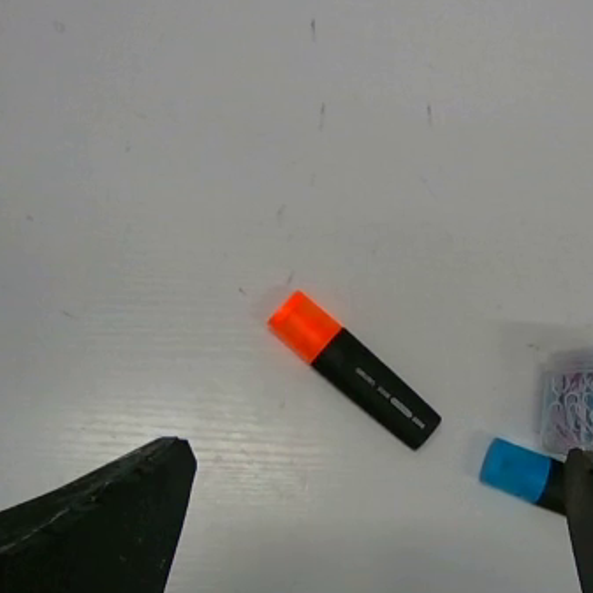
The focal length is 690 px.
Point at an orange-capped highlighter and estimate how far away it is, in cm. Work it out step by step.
Position in the image: (352, 368)
Edges: (279, 304), (428, 437)
Size in the image = sqrt((428 - 279)**2 + (437 - 304)**2) = 200 px
Actual size ~ 10.4 cm
Distance = focal length * actual size / size in the image = 690 * 10.4 / 200 = 35.9 cm
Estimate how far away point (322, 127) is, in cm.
39.7
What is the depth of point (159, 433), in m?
0.352
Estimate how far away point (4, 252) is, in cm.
35.5
